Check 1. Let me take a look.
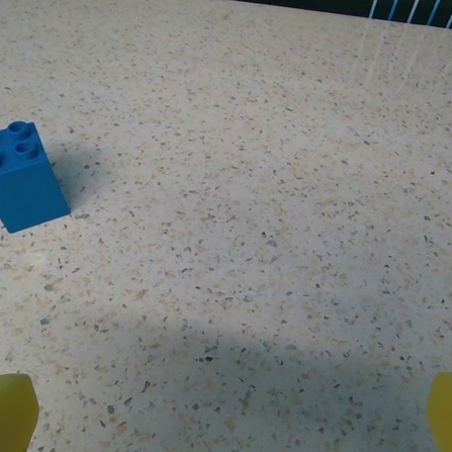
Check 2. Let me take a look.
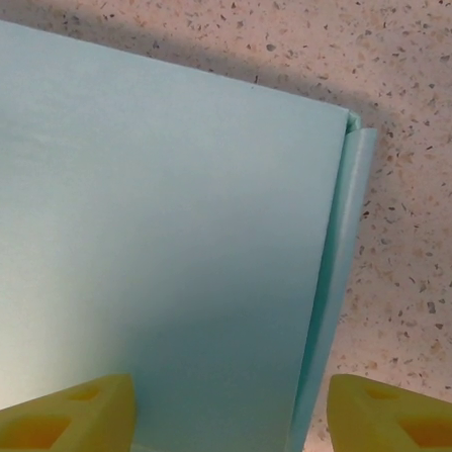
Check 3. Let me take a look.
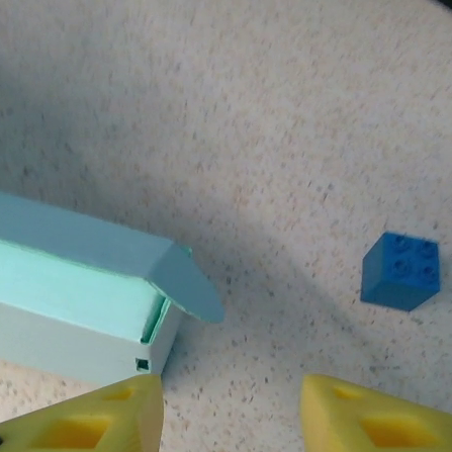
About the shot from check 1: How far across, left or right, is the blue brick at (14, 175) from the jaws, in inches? About 3.8 inches to the left, I think.
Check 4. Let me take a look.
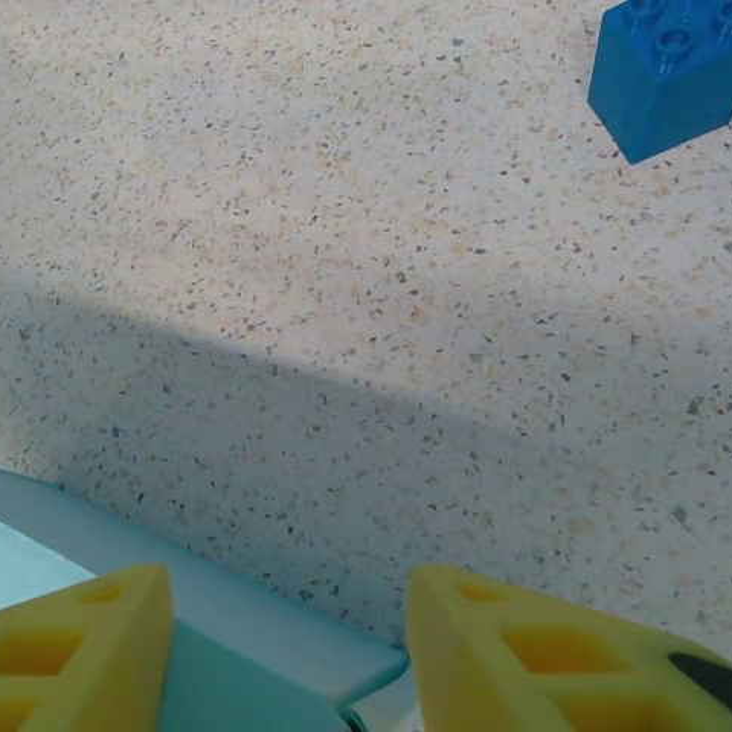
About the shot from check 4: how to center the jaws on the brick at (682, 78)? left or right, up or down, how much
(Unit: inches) Roughly 4.4 inches to the right and 2.9 inches up.
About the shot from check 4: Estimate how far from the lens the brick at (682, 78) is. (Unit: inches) Roughly 6.6 inches.
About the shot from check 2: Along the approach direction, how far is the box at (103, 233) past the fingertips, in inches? Roughly 1.2 inches ahead of the tips.
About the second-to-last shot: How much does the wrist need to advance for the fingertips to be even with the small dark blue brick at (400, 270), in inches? Approximately 4.8 inches.
